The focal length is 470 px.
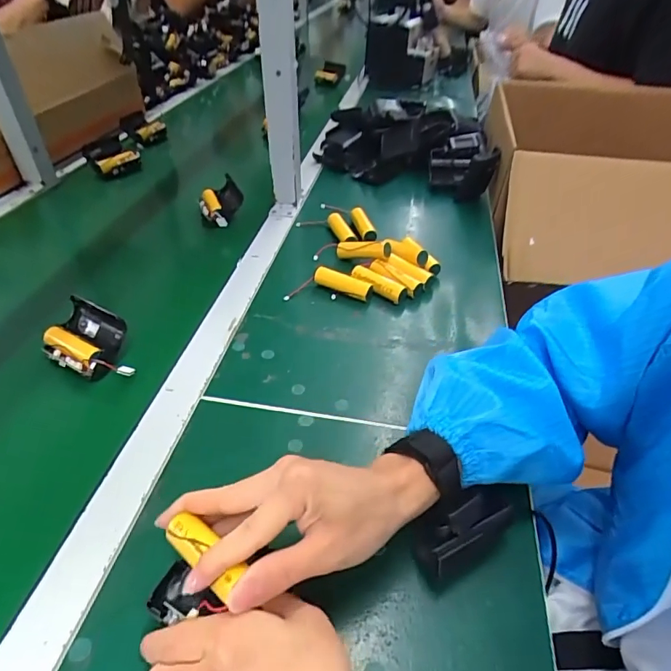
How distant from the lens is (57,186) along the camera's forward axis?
0.807 meters

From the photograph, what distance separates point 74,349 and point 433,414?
36.0 centimetres

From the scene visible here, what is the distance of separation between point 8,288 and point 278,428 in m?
0.588

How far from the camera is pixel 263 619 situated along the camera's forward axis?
0.244 m

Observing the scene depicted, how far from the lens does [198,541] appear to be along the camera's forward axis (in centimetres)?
27.9

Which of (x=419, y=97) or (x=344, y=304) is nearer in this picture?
(x=344, y=304)

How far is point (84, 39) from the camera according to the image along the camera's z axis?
96.7cm

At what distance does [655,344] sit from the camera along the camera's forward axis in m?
0.304

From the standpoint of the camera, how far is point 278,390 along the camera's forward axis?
457 mm

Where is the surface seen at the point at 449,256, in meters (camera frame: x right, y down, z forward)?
(0.161, -0.111, 0.663)

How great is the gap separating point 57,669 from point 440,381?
0.309 metres

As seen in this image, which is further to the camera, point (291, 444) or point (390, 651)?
point (291, 444)

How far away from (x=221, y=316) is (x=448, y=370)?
11.07 inches

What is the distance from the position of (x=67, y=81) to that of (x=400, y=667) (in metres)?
1.232

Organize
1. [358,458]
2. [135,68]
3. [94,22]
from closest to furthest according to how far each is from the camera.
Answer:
[358,458] → [94,22] → [135,68]

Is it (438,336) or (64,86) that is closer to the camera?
(438,336)

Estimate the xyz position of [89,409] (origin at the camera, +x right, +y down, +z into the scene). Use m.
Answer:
(-0.237, 0.071, 0.450)

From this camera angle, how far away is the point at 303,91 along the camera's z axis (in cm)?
117.6

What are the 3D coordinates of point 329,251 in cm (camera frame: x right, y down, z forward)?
(-0.8, -11.1, 61.8)

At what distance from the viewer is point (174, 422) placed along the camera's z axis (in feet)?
1.387

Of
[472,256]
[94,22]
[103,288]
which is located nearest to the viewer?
[472,256]

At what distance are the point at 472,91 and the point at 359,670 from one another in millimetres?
1456

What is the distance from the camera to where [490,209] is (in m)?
0.750
